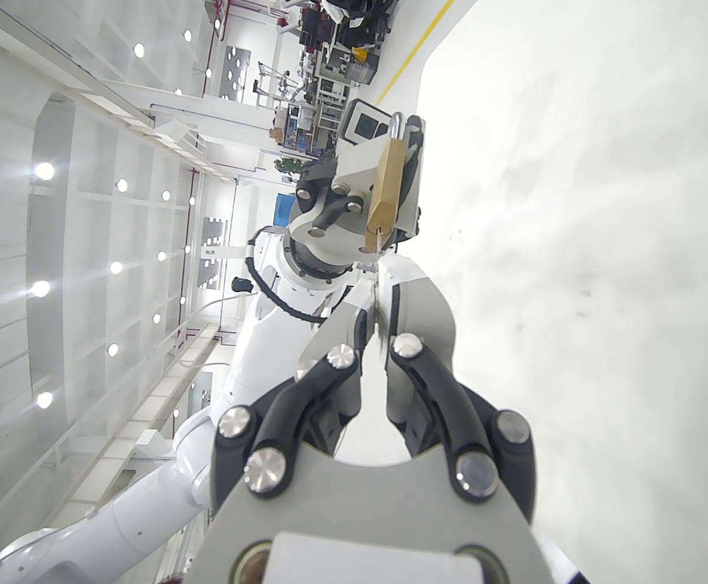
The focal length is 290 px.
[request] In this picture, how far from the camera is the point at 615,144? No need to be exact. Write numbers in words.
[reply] Nineteen centimetres
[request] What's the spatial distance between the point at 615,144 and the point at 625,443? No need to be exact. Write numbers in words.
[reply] Twenty-one centimetres
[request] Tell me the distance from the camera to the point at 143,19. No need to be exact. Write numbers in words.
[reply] Three hundred forty-eight centimetres
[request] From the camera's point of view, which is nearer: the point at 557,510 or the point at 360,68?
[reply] The point at 557,510
